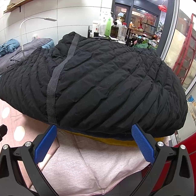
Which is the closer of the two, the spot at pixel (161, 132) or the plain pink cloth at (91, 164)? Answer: spot at pixel (161, 132)
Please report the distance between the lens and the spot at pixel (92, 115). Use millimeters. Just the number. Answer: 133
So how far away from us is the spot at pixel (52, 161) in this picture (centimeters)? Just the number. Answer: 22.3
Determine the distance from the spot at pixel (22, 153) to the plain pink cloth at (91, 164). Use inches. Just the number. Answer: 9.5
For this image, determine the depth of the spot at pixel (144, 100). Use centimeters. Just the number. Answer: 13.9
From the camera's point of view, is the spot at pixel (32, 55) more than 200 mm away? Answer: Yes
